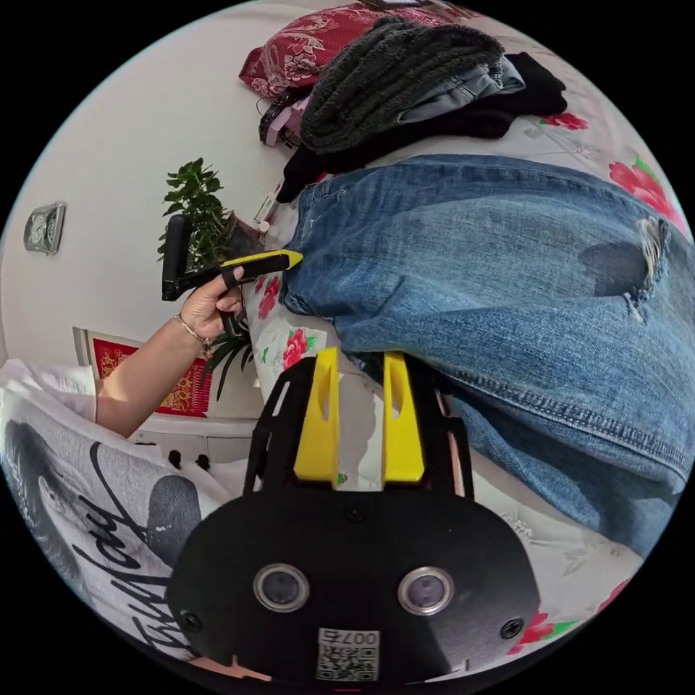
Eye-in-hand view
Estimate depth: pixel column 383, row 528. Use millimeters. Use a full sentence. Measured from the camera, pixel column 383, row 528 is 40 mm away.
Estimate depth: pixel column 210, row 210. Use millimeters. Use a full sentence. Measured from the camera, pixel column 210, row 210 is 643 mm away.
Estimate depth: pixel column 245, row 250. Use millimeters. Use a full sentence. Measured from the camera, pixel column 245, row 250 is 783 mm away.
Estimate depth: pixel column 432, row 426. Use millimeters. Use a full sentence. Measured from the camera, pixel column 432, row 426 is 72 mm away.
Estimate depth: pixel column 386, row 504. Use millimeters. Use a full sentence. Measured from the camera, pixel column 386, row 504 is 45 mm away.
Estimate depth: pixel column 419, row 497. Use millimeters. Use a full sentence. Measured from the camera, pixel column 419, row 497 is 46 mm away.
